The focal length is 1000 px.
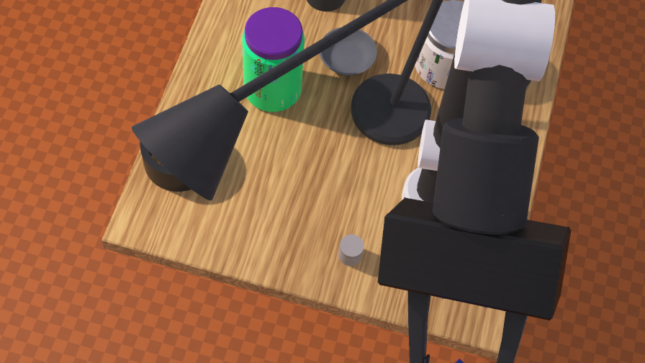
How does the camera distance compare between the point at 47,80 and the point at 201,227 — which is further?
the point at 47,80

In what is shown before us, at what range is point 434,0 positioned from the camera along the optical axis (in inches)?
47.76

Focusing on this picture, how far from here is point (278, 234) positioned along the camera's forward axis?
129.4 cm

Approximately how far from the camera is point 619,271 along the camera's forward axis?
2.174m

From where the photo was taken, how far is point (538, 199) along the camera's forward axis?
224.4 centimetres

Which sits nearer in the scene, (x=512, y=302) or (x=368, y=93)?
(x=512, y=302)

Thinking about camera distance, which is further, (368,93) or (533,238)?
(368,93)

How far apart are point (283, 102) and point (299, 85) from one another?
31mm

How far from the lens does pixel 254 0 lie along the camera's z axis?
1462 millimetres

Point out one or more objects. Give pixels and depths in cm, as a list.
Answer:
- bowl [350, 54]: 142.3 cm
- jar [268, 50]: 125.5 cm
- cylinder [350, 250]: 125.6 cm

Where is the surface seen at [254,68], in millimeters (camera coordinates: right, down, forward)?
(-88, -145, 1290)

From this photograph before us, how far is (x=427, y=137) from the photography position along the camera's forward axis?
1.170 meters

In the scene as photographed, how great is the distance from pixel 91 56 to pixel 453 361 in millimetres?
1088

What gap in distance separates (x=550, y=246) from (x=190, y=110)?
394mm

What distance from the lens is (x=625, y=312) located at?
213.1 cm

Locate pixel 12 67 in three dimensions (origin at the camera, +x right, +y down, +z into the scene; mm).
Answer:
(-720, -265, 2329)

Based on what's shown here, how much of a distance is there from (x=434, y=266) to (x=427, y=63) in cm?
63.3

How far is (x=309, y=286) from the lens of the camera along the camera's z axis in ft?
4.148
